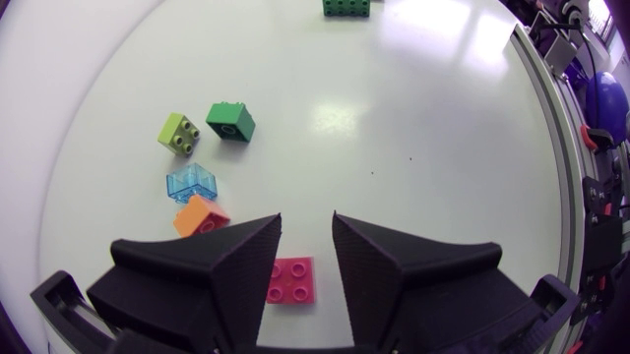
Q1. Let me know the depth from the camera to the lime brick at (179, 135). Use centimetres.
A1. Approximately 18.0 cm

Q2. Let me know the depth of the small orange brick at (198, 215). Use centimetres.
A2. Approximately 13.9 cm

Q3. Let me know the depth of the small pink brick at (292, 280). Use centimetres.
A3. Approximately 12.6 cm

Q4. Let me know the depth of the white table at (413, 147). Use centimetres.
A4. Approximately 17.0 cm

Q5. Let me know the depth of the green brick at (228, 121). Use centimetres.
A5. Approximately 16.7 cm

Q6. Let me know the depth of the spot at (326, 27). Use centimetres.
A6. Approximately 24.7 cm

